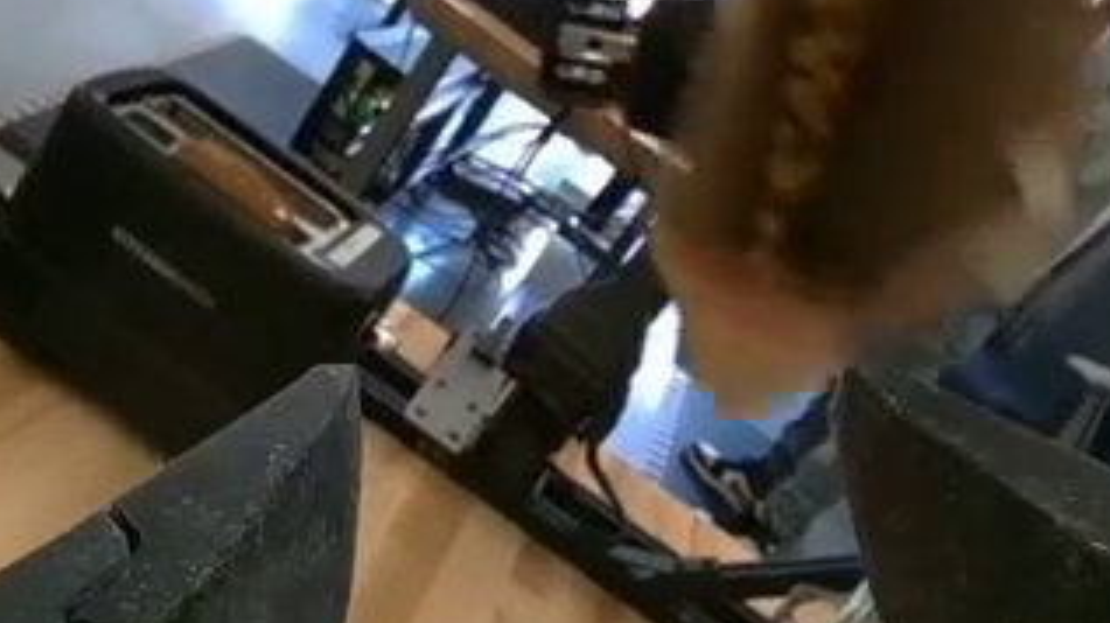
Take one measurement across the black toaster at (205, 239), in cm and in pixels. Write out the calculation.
Physical span ~ 19.0 cm
Edges: (92, 395), (276, 144)
Apparent span = sqrt((276 - 92)**2 + (395 - 144)**2) = 311 px
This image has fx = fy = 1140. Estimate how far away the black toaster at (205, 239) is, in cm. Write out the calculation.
Distance from the camera = focal length * physical span / apparent span = 1140 * 19.0 / 311 = 69.6 cm
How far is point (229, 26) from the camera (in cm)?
396.7
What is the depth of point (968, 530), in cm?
8.2
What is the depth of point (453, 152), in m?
3.433
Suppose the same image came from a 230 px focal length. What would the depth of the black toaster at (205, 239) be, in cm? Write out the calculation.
Distance from the camera = focal length * physical span / apparent span = 230 * 19.0 / 311 = 14.1 cm
